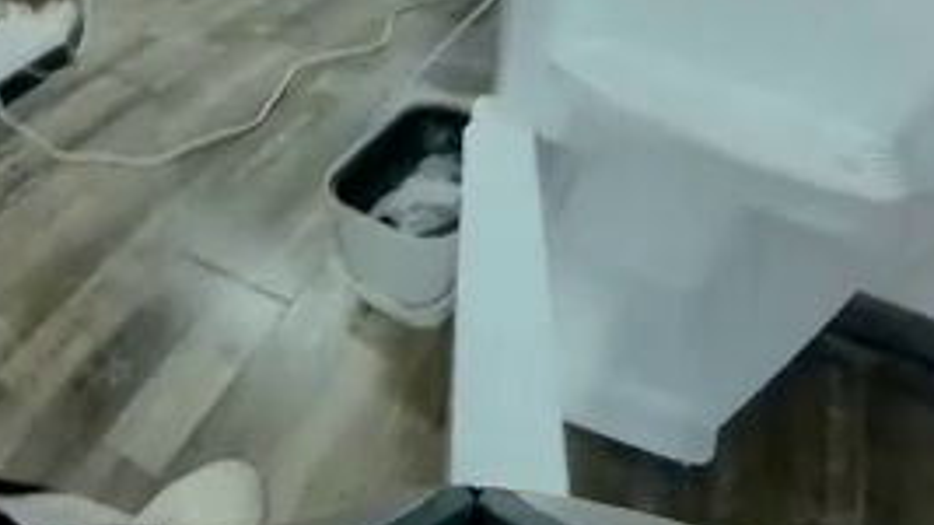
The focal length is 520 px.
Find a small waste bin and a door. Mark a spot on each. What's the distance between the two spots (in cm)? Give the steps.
Small waste bin: at (404, 204), depth ~ 62.6 cm
Door: at (512, 313), depth ~ 23.1 cm
Difference in the image plane ~ 12.4 cm
Depth difference = 62.6 - 23.1 = 39.5 cm
Straight-line distance = sqrt(difference in the image plane**2 + depth difference**2) = sqrt(12.4**2 + 39.5**2) = 41.4 cm
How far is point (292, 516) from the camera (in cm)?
48.9
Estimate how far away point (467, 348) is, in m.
0.22
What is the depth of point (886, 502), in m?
0.53
